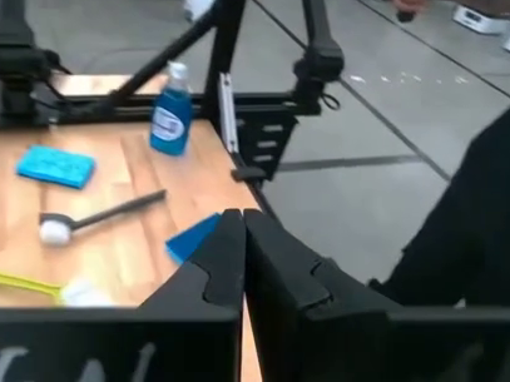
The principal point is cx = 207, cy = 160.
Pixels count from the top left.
What is the position of the blue sponge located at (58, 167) in millimeters, measured from the camera along the axes x right, y up, z forward?
Answer: (-236, -11, 641)
Give the bottle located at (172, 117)'s coordinates in the camera frame, in millimeters, with axes x right, y up, z forward.
Answer: (-60, 74, 696)
